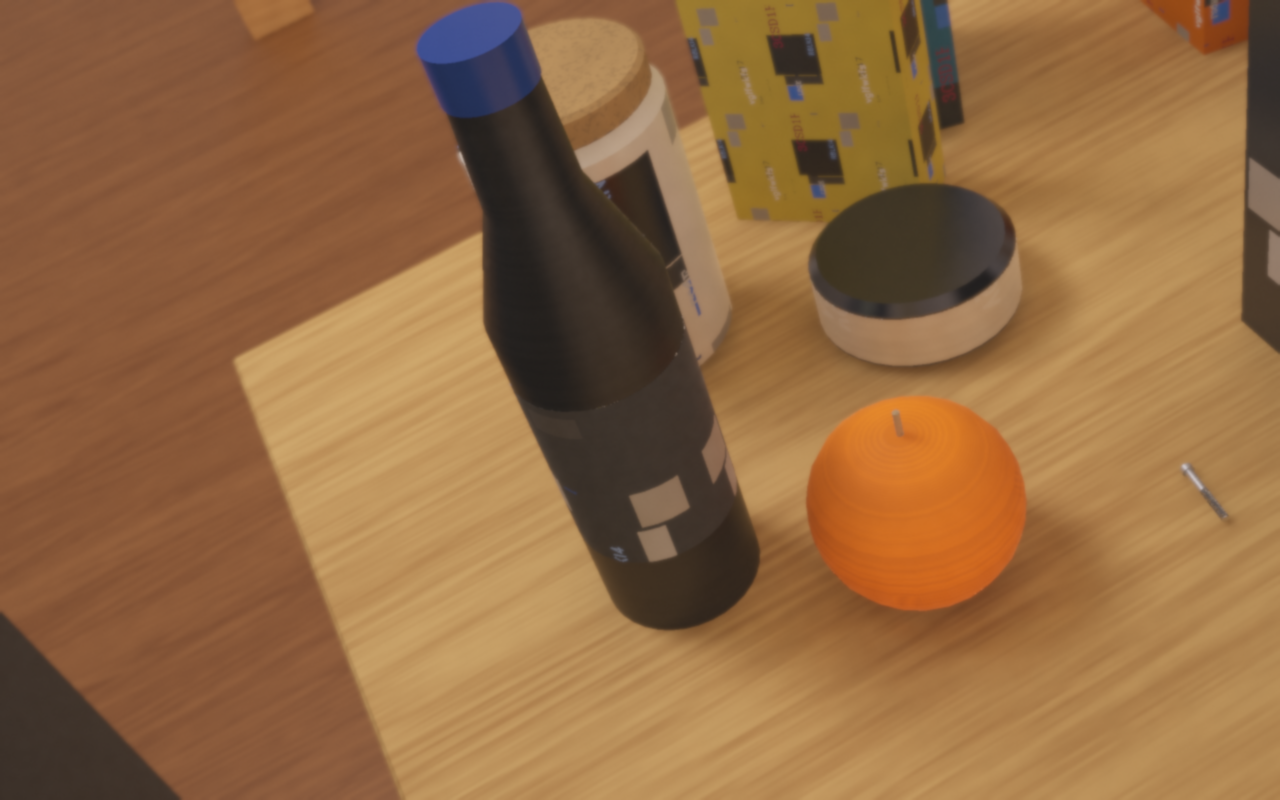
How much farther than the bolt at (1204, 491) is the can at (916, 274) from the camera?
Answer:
I'd say 2.9 inches.
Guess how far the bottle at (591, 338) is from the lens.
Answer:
Roughly 16.2 inches.
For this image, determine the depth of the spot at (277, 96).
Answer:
Looks like 91.6 inches.
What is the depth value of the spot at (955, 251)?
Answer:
21.9 inches.
